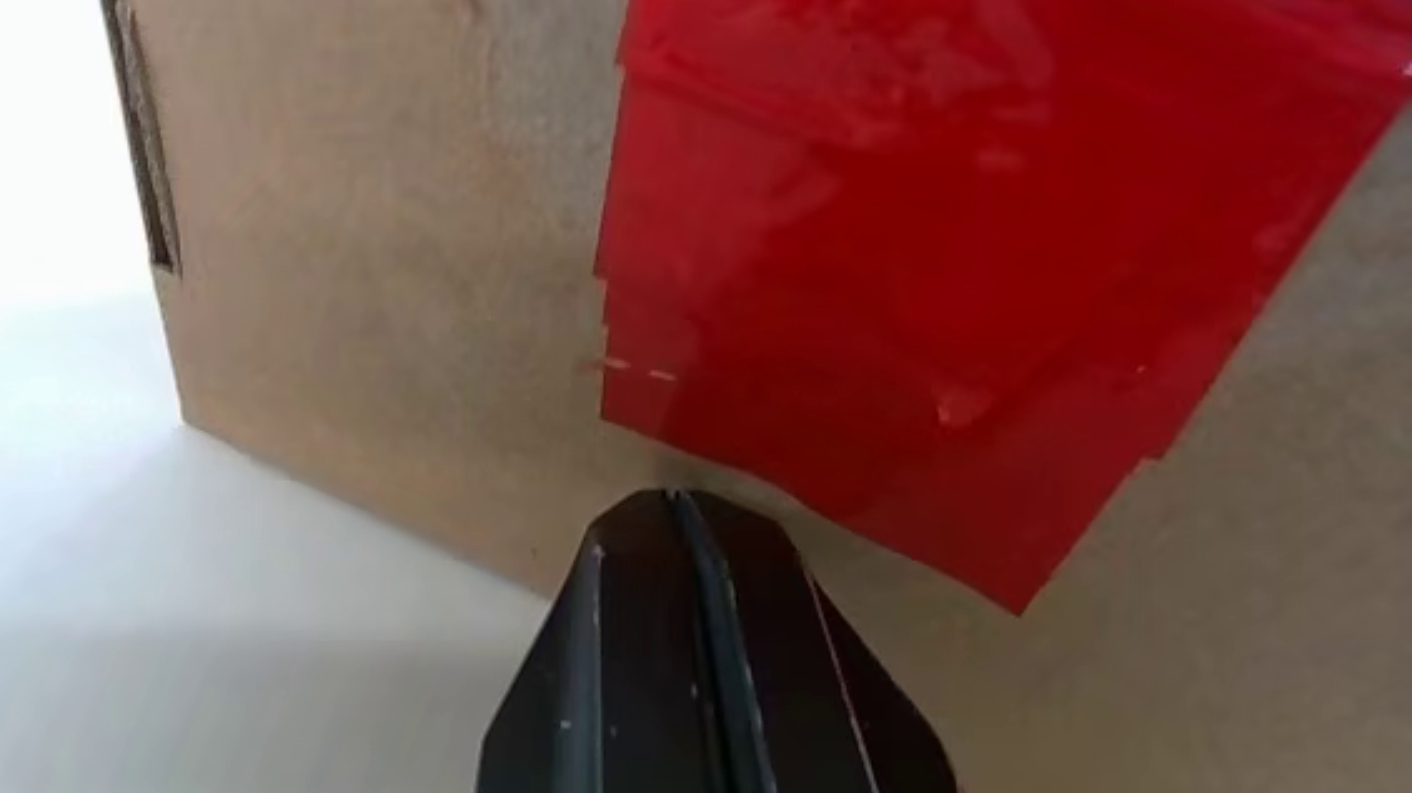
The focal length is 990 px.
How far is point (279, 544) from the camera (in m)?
0.12
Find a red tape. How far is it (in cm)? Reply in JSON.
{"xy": [962, 193], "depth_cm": 6.4}
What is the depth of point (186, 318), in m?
0.12
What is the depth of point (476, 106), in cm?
7.9
